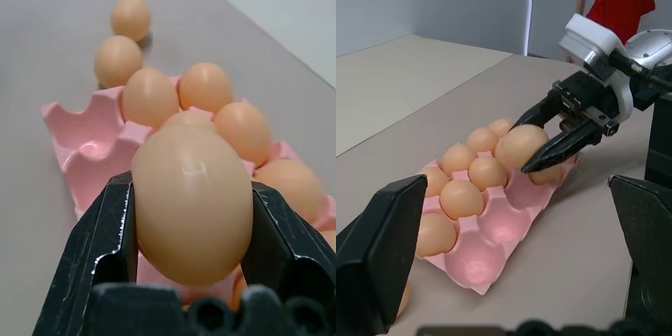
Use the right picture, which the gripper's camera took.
What distance is the point at (380, 249) from the camera at (cm)? A rough figure will do.
Answer: 6 centimeters
What distance is the point at (479, 230) from the camera at (cm)? A rough figure will do.
Answer: 24 centimeters
What distance is the point at (349, 181) from the camera at (cm)? A rough figure will do.
Answer: 32 centimeters
What distance is the point at (620, 168) from the camera at (cm)? A rough figure will do.
Answer: 36 centimeters
